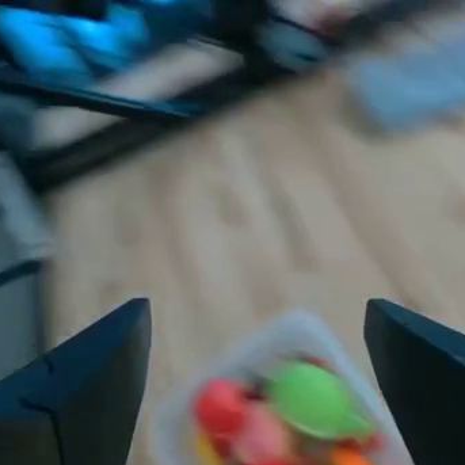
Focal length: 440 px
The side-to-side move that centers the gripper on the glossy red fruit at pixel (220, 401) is 1.8 cm to the left.
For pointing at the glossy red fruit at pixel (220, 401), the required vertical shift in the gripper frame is down.
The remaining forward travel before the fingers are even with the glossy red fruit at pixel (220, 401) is 19.6 cm.
